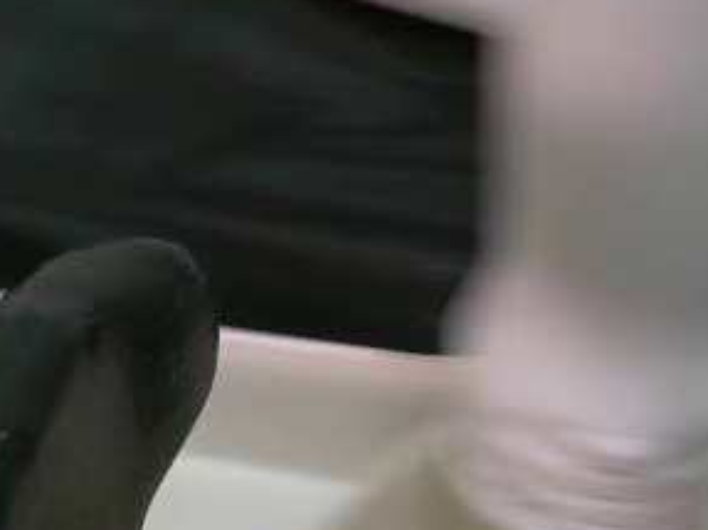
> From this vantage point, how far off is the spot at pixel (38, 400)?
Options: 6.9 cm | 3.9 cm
6.9 cm
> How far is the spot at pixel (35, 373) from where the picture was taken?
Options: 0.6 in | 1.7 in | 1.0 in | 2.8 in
2.8 in
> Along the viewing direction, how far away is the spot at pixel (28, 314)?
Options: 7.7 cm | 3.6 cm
7.7 cm
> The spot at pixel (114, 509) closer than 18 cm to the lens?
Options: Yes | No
Yes
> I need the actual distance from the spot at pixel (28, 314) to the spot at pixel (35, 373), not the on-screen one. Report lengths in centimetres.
0.8 cm
